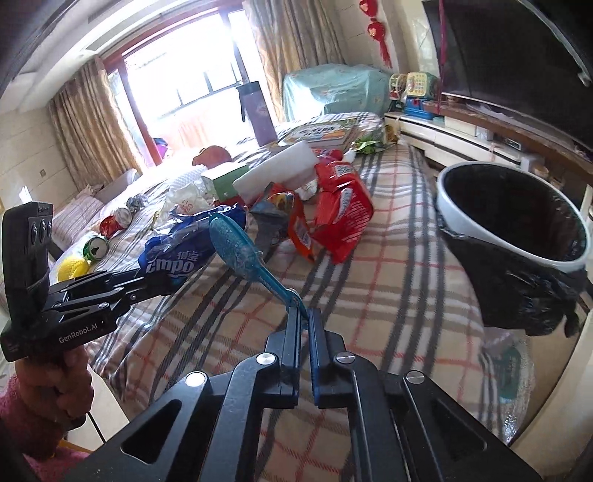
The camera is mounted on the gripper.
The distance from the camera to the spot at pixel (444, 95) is 998mm.
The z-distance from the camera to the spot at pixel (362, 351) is 131mm.
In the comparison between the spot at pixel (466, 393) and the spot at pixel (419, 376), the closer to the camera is the spot at pixel (419, 376).
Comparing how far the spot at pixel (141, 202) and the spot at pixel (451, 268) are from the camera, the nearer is the spot at pixel (451, 268).
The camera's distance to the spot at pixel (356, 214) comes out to 176mm.
